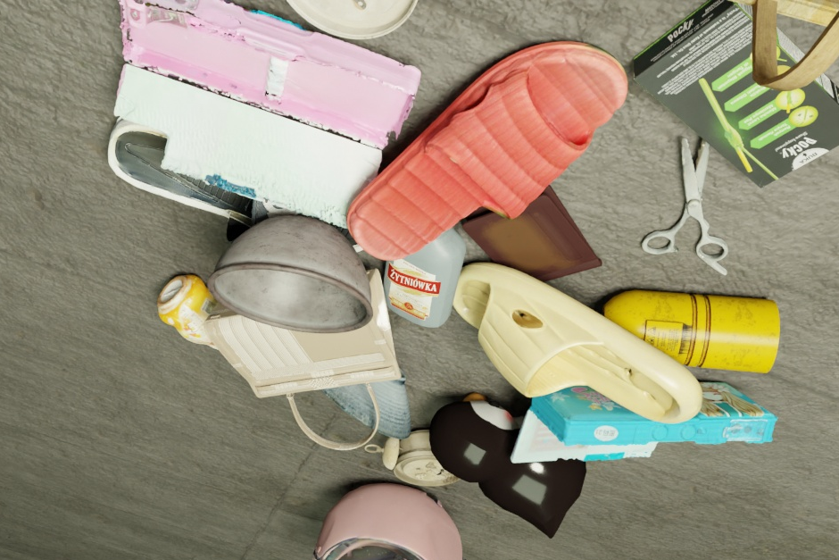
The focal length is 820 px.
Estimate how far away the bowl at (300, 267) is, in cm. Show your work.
Edges: (206, 282), (369, 282)
Physical size parallel to the image plane: about 14.3 cm
Size in the image = 369 - 206 = 163 px
Depth = focal length * physical size / size in the image = 820 * 14.3 / 163 = 71.9 cm
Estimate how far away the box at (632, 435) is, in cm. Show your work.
Edges: (521, 428), (777, 418)
Physical size parallel to the image plane: about 27.0 cm
Size in the image = sqrt((777 - 521)^2 + (428 - 418)^2) = 256 px
Depth = focal length * physical size / size in the image = 820 * 27.0 / 256 = 86.5 cm
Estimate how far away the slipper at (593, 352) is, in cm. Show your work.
Edges: (458, 280), (695, 415)
Physical size parallel to the image plane: about 25.6 cm
Size in the image = sqrt((695 - 458)^2 + (415 - 280)^2) = 273 px
Depth = focal length * physical size / size in the image = 820 * 25.6 / 273 = 76.9 cm
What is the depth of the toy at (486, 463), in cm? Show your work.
Edges: (436, 411), (574, 503)
Physical size parallel to the image plane: about 19.7 cm
Size in the image = sqrt((574 - 436)^2 + (503 - 411)^2) = 166 px
Depth = focal length * physical size / size in the image = 820 * 19.7 / 166 = 97.3 cm
